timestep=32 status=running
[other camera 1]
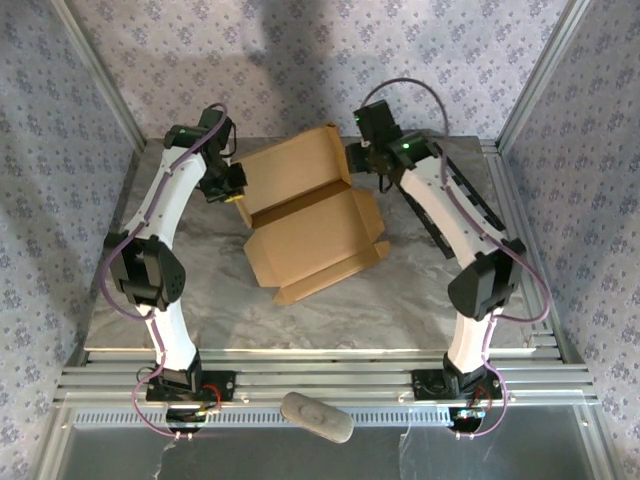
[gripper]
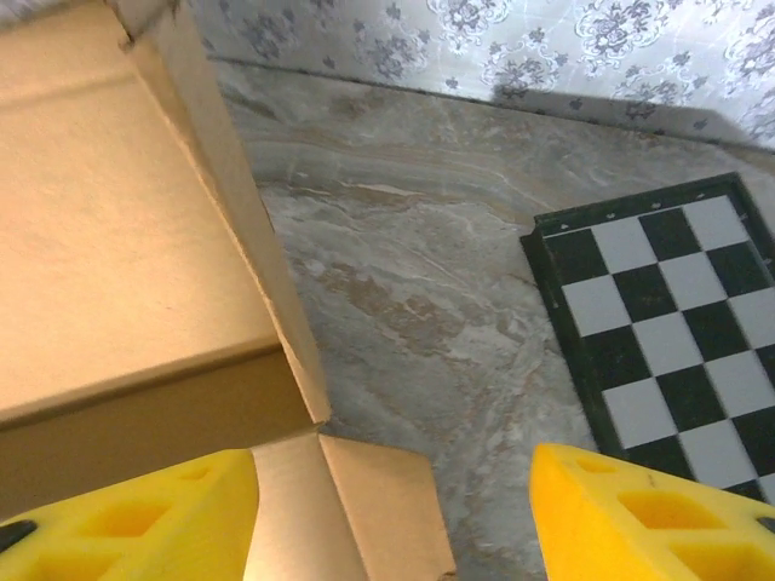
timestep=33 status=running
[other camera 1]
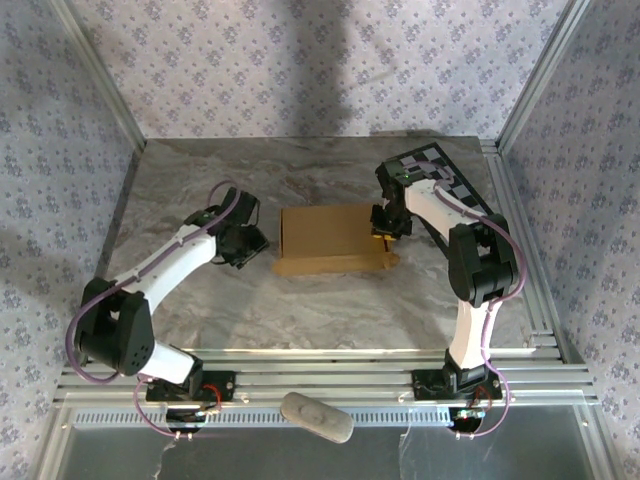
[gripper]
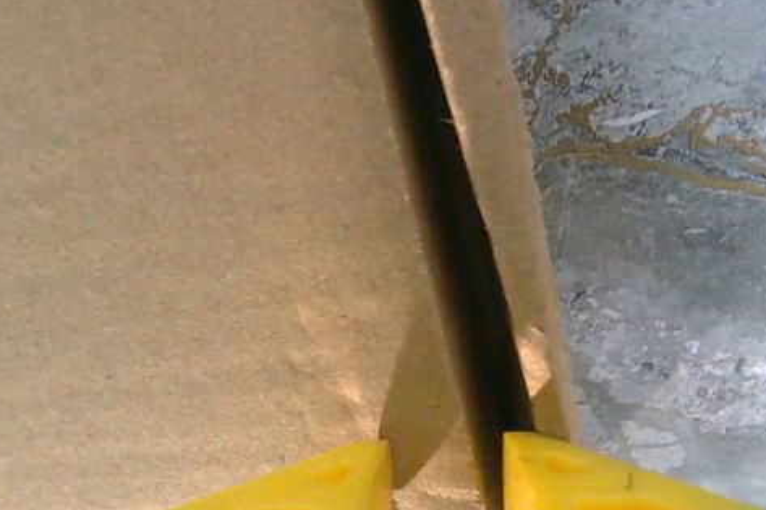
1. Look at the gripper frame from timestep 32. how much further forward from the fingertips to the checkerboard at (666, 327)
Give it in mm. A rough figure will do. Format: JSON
{"result_mm": 227}
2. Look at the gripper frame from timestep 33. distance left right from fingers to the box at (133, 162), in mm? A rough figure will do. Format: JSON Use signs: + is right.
{"right_mm": -63}
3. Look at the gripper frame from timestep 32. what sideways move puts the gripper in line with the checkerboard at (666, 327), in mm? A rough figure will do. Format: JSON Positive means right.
{"right_mm": 202}
